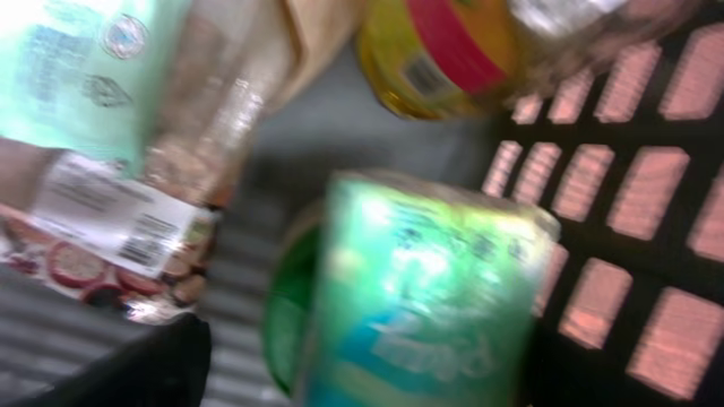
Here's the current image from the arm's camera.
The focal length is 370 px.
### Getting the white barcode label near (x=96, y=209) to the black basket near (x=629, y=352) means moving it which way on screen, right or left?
right

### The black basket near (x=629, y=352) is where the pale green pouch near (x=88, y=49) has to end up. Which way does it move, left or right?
right

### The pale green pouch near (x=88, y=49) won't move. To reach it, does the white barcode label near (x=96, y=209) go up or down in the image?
up

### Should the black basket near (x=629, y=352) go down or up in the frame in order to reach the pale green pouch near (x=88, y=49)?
up

